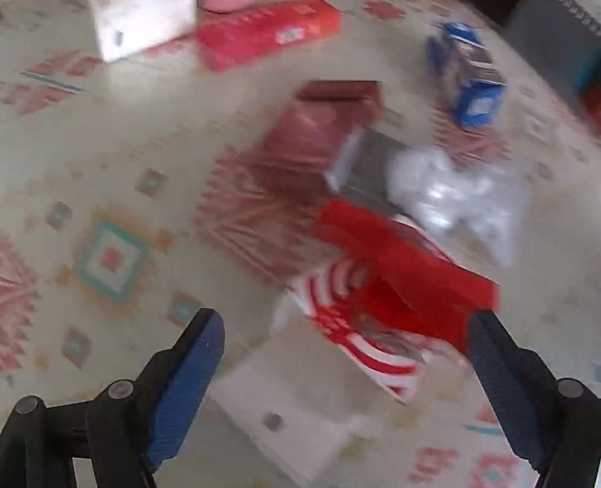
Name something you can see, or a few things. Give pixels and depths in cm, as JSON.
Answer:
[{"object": "patterned tablecloth", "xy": [51, 188], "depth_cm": 22.0}]

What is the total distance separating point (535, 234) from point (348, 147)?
16.1cm

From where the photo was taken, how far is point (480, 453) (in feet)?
0.55

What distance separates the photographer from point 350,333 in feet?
0.48

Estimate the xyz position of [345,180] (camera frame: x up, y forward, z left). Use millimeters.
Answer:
(38, 216, -27)

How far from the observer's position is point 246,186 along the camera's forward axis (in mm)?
234

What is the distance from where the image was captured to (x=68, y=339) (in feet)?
0.59

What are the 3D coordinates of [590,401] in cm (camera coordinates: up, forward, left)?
(-3.8, 5.8, -6.4)

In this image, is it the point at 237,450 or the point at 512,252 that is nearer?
the point at 237,450

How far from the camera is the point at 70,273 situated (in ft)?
0.65

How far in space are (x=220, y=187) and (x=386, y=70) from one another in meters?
0.19

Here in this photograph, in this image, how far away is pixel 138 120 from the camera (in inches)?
9.91

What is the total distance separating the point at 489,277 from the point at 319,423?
0.468 feet

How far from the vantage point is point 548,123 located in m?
0.30

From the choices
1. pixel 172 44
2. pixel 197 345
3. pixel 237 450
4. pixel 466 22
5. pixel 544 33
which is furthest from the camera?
pixel 544 33

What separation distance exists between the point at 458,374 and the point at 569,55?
1.75 meters

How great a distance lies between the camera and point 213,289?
20.3 centimetres

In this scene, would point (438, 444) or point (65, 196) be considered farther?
point (65, 196)
